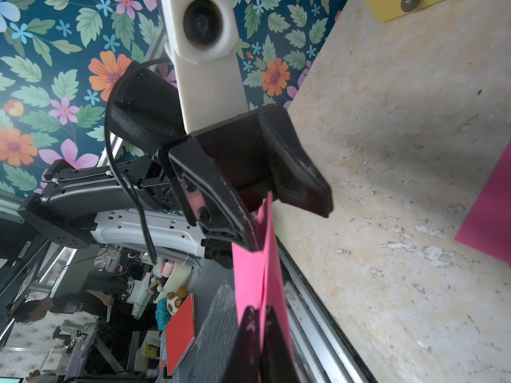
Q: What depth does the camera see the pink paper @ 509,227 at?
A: 21.0 cm
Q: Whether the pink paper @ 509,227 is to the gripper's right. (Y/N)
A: Y
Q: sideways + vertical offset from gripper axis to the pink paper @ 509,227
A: right by 24.3 cm, down by 3.5 cm
